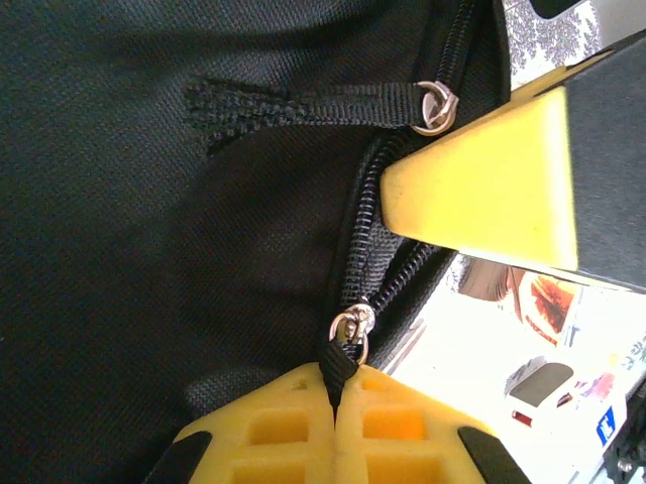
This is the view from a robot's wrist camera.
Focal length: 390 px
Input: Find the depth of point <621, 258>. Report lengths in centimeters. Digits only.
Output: 7.7
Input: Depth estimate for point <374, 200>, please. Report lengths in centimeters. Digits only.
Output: 9.3
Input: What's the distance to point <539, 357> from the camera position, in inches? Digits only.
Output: 12.8
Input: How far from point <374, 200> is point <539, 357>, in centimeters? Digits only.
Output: 30.5
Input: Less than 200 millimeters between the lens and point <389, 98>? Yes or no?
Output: yes
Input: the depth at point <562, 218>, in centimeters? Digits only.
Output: 7.4
